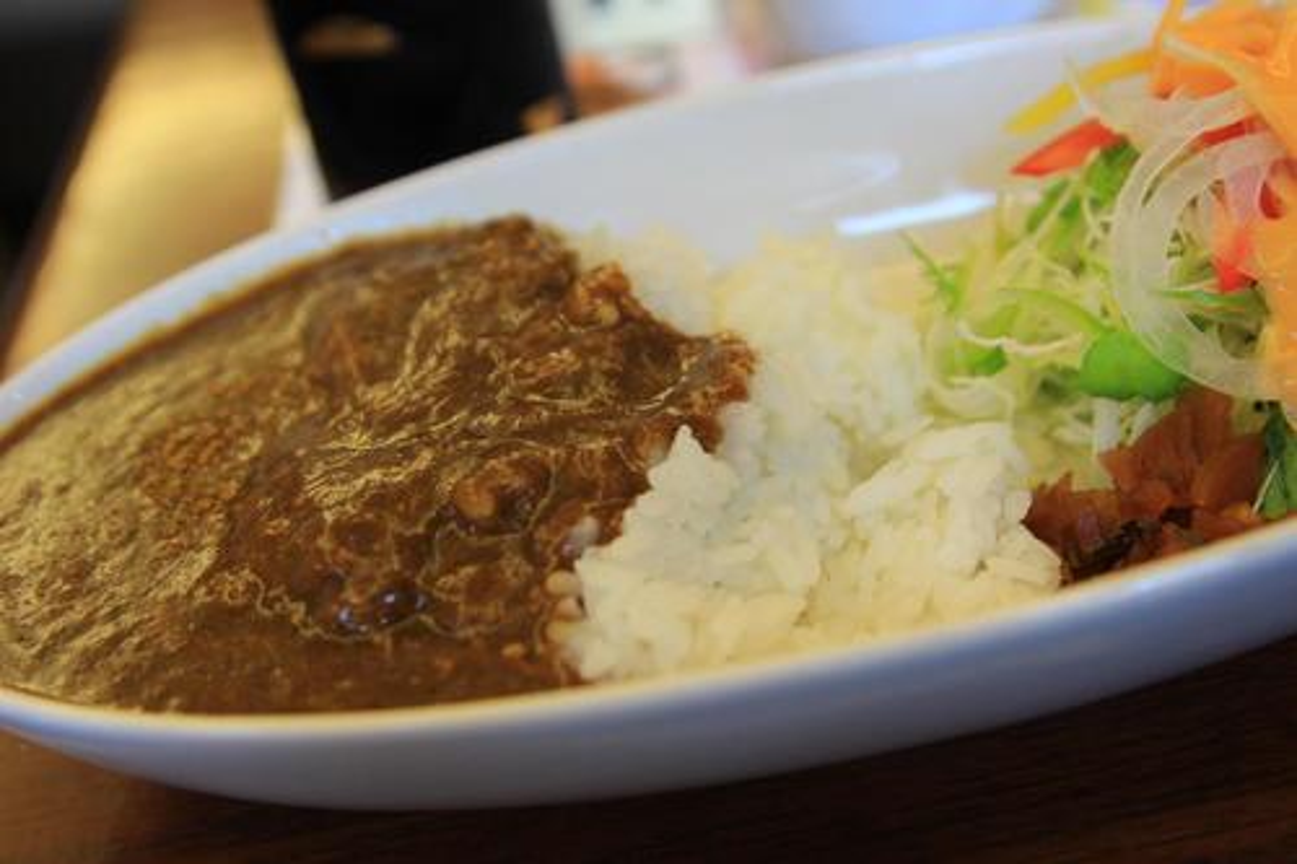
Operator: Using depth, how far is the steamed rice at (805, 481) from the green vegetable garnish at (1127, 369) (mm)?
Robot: 59 millimetres
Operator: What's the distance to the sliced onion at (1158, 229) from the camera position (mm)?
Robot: 332 millimetres
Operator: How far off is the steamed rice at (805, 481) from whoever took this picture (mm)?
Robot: 336 millimetres
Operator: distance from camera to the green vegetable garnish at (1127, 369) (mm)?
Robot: 334 millimetres
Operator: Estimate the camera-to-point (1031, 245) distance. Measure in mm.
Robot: 369 millimetres
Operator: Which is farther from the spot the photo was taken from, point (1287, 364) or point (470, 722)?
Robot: point (1287, 364)
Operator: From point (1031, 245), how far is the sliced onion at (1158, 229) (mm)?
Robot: 39 millimetres
